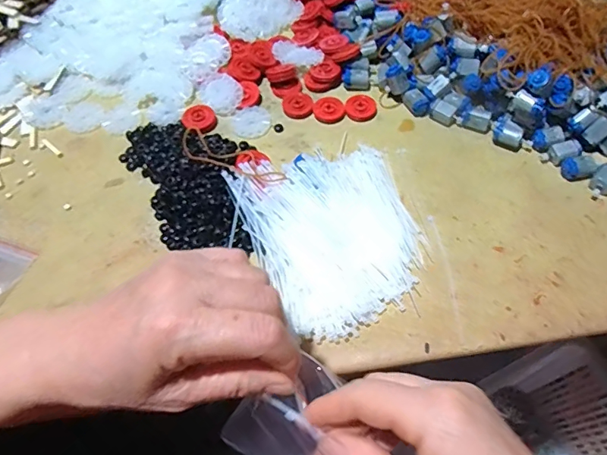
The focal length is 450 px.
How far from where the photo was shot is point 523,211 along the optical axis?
15.32 inches

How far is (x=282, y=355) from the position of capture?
22.1cm

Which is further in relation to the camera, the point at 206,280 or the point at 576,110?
the point at 576,110

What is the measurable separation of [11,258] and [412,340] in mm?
345

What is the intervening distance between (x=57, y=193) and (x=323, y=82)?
0.28 meters

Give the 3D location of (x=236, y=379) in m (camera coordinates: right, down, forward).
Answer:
(-0.033, 0.077, 0.230)

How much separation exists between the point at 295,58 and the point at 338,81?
5.6cm

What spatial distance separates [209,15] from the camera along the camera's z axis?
536mm

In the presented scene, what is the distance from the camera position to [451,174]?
16.57 inches

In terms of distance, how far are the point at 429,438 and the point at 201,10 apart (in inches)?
20.35

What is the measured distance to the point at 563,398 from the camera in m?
0.82

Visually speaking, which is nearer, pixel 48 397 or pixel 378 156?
pixel 48 397

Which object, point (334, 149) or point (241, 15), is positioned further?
point (241, 15)

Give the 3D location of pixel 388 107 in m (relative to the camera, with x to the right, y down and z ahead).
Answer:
(0.091, -0.128, 0.472)

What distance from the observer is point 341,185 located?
0.41 metres

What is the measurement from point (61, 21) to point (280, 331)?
501 mm

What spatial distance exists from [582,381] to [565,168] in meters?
0.54

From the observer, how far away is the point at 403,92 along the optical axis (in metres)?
0.46

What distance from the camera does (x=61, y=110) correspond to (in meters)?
0.49

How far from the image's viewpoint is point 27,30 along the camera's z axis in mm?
533

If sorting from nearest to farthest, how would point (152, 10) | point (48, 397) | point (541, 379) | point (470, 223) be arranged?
point (48, 397) → point (470, 223) → point (152, 10) → point (541, 379)

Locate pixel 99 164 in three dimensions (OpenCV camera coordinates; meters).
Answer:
(-0.198, -0.062, 0.457)

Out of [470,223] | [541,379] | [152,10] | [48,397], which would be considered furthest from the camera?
[541,379]
